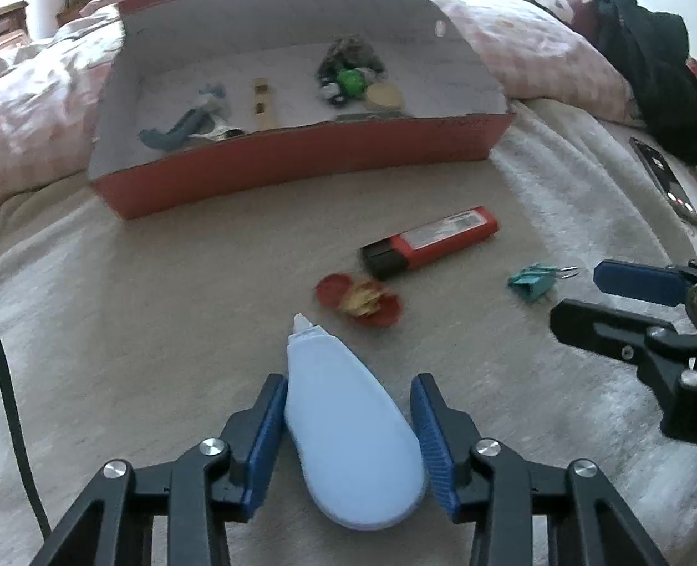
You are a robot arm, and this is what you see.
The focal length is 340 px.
Prompt: Which of the light blue correction tape dispenser at (350, 433) or the red box at (308, 172) is the shorter distance from the camera?
Response: the light blue correction tape dispenser

Prompt: whats closer to the camera point (464, 343) or point (405, 35)
Response: point (464, 343)

Prompt: distance from camera to point (512, 544)? A rough figure will do. Spell it out.
Response: four centimetres

Prompt: Please tell me the depth of point (593, 338) as seen from the camera. A rough figure will do. Spell it out.
Response: ten centimetres

Prompt: I'm trying to tell which is farther from the camera, point (63, 312) or point (266, 13).
Response: point (266, 13)

Prompt: Please determine how far apart the light blue correction tape dispenser at (350, 433) and point (512, 544) are. A rough figure will do. Spell it out.
Response: six centimetres

